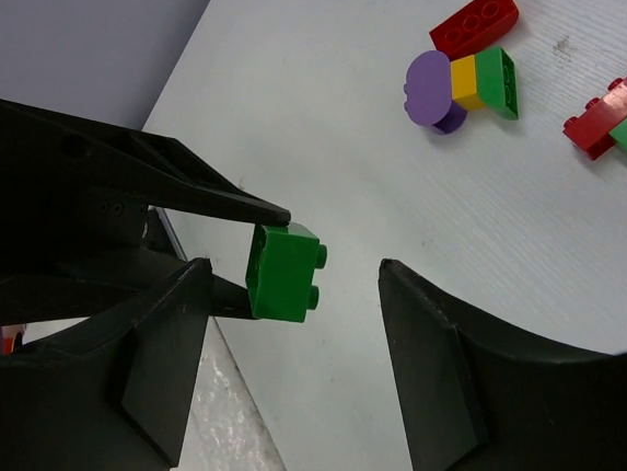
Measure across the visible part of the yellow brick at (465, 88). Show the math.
Actual size: about 4.0 cm
Opposite edges: (459, 60), (470, 110)
Size in pixels = sqrt((470 - 459)^2 + (110 - 60)^2) = 51 px
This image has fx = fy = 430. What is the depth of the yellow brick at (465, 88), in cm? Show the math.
Depth = focal length * actual size / size in pixels = 430 * 4.0 / 51 = 33.7 cm
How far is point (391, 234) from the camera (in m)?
0.383
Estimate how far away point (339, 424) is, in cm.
39.2
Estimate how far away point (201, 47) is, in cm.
64.4
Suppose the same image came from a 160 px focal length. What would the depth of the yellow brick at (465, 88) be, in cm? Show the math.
Depth = focal length * actual size / size in pixels = 160 * 4.0 / 51 = 12.5 cm
